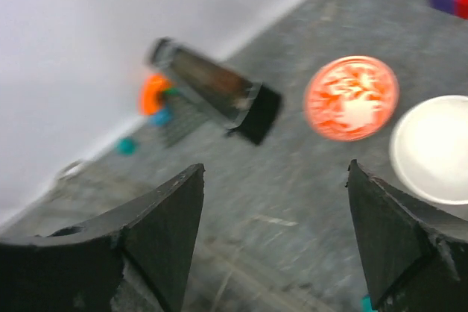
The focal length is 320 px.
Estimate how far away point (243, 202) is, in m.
0.495
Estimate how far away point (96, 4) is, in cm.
47.2
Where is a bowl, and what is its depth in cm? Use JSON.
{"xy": [455, 139], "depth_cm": 36.2}
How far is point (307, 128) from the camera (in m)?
0.487
